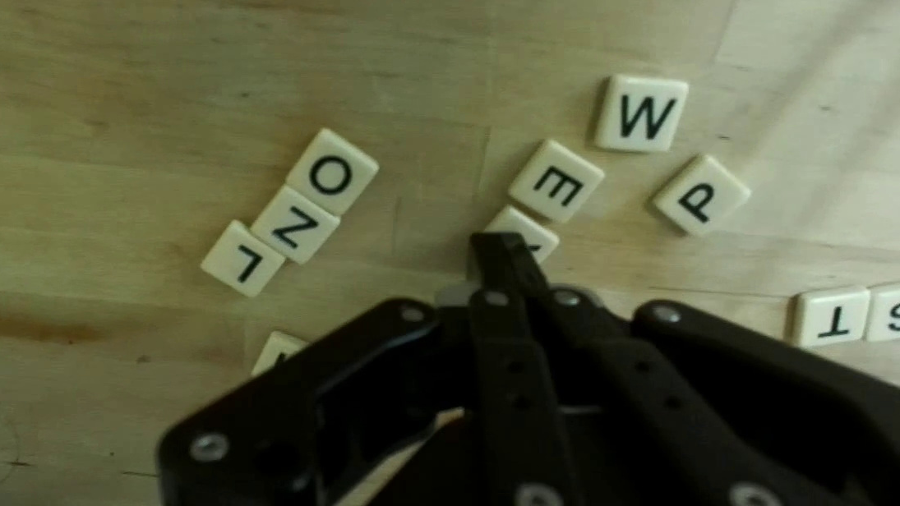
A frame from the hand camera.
- the tile at pixel [334, 172] - width: 18 mm
- camera-to-tile at pixel [334, 172] distance: 160 mm
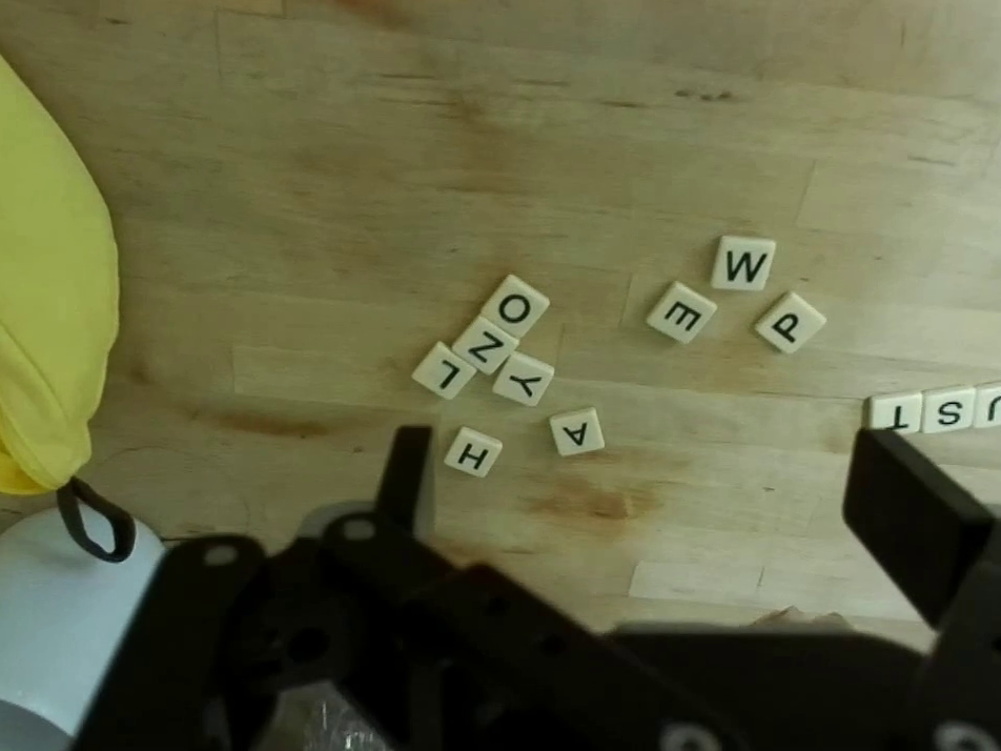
- camera-to-tile at pixel [680, 316] distance: 278 mm
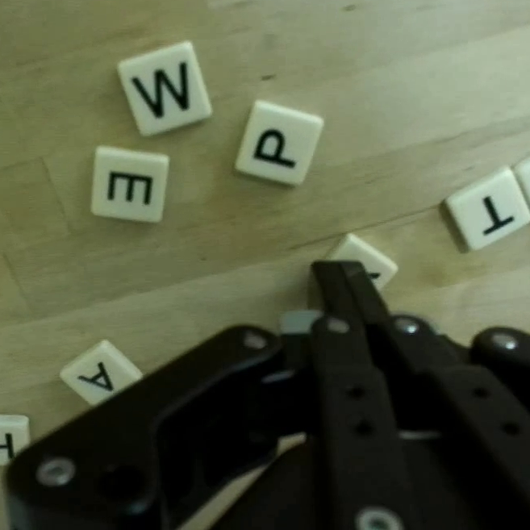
- camera-to-tile at pixel [160, 75] distance: 141 mm
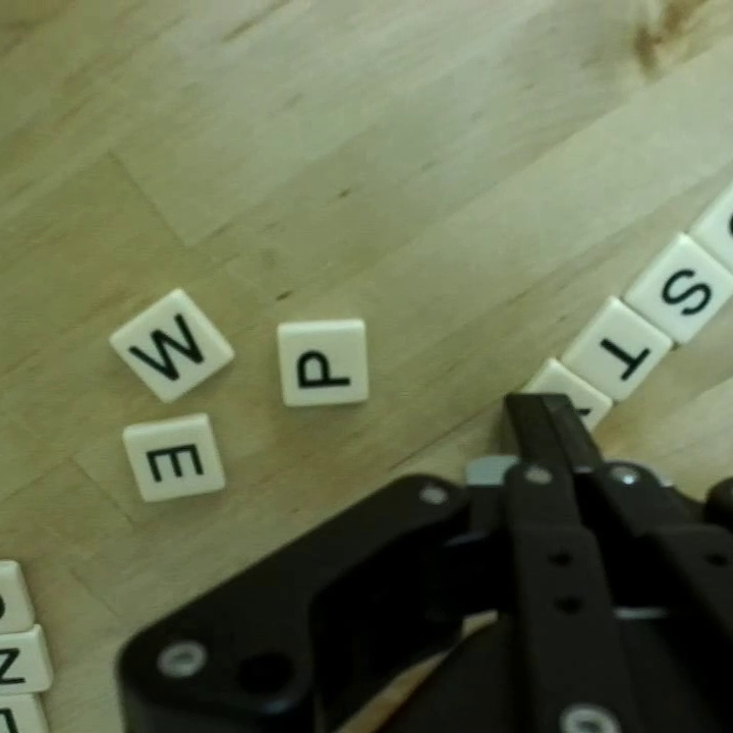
- camera-to-tile at pixel [169, 344] distance: 155 mm
